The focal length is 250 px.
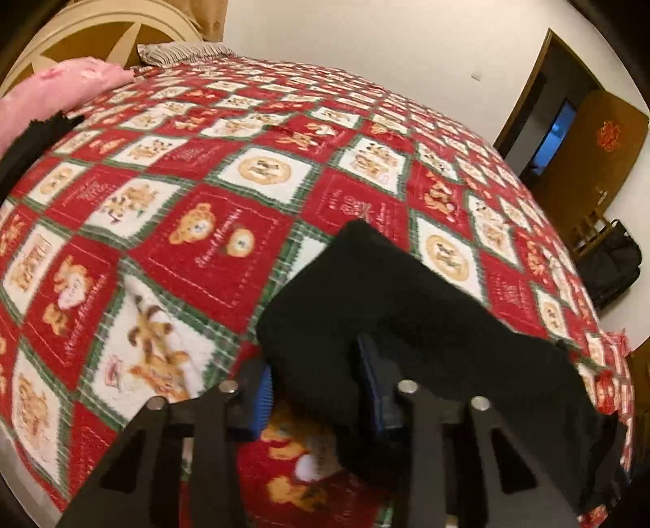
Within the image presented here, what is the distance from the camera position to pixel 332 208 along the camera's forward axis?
0.655 feet

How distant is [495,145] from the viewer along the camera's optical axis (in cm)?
159.0

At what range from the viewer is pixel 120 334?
102 millimetres

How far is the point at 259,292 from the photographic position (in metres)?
0.139

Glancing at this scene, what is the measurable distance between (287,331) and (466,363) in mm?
111

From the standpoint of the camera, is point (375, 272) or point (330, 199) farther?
point (330, 199)

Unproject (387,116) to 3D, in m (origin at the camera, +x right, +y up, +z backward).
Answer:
(0.157, 0.358, -0.457)

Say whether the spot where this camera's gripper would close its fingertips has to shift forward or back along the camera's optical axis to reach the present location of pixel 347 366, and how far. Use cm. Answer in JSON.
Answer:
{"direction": "back", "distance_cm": 2.5}

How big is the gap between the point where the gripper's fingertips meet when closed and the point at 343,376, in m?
0.032

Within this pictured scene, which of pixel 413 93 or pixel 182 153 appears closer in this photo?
pixel 182 153

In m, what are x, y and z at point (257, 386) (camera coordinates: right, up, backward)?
(-0.021, -0.039, -0.081)

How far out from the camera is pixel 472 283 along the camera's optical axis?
196 millimetres

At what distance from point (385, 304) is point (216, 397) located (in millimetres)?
97

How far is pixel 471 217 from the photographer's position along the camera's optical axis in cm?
27.5

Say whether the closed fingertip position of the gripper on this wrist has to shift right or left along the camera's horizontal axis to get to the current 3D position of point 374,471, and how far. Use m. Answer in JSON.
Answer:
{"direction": "right", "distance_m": 0.027}

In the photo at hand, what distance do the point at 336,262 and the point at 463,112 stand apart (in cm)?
228.2

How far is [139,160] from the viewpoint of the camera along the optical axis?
0.649ft

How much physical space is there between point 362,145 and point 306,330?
0.963 feet

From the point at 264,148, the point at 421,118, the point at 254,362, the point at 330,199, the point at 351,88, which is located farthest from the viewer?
the point at 351,88

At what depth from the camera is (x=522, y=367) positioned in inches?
5.09

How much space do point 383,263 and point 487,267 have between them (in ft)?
0.528

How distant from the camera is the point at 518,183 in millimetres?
533

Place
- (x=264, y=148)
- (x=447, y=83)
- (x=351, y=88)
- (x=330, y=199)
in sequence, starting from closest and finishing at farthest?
(x=330, y=199)
(x=264, y=148)
(x=351, y=88)
(x=447, y=83)

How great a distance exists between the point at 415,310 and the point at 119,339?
0.549 feet

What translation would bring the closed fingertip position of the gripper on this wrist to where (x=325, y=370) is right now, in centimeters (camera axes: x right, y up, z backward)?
(0.4, -0.6, 2.8)

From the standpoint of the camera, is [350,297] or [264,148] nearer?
[350,297]

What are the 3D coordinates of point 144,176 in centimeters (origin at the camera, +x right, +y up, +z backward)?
(-16.6, 9.7, -18.2)
